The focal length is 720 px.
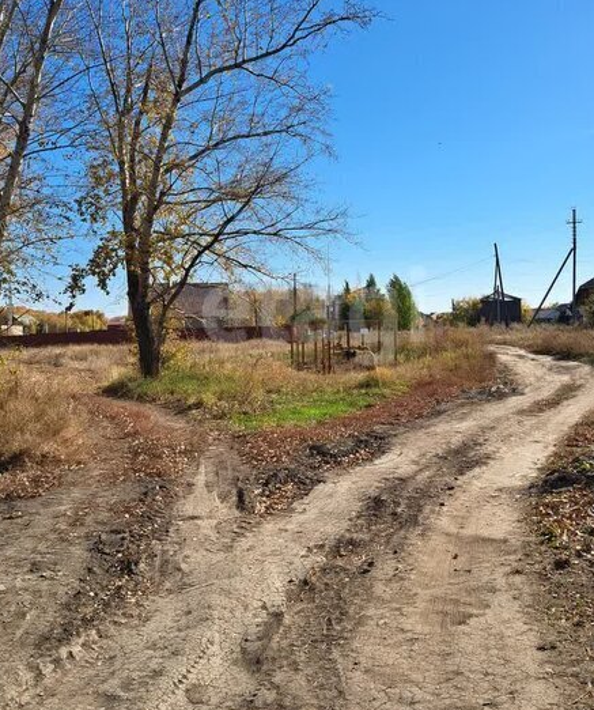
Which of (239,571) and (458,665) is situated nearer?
(458,665)

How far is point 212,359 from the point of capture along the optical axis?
24020 millimetres

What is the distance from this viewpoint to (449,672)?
13.0 ft

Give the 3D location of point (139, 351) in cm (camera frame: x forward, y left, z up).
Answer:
(2127, 465, 9)

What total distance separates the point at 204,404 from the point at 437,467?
7384 millimetres

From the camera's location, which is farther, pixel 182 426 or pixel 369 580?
pixel 182 426

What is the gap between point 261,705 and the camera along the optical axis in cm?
371

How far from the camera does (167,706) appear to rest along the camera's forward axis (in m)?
3.71

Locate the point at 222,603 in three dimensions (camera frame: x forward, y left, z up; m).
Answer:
(5.09, 0.53, -1.77)

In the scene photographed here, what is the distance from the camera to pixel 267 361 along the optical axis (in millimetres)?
25208

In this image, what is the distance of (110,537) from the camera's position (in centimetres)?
657

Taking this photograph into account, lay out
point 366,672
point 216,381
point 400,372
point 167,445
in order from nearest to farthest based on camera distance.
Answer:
1. point 366,672
2. point 167,445
3. point 216,381
4. point 400,372

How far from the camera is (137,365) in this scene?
22603 mm

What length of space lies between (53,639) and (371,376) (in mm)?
17531

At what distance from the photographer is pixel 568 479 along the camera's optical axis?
8.33 meters

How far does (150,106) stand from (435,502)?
571 inches

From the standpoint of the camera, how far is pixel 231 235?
64.9 feet

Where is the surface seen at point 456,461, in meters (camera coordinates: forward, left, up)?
(10.07, -2.26, -1.51)

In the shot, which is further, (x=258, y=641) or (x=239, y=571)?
(x=239, y=571)

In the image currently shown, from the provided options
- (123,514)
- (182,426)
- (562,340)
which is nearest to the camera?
(123,514)

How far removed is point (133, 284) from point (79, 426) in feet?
32.6

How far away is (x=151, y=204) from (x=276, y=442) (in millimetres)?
9934

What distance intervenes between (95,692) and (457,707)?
1.93m
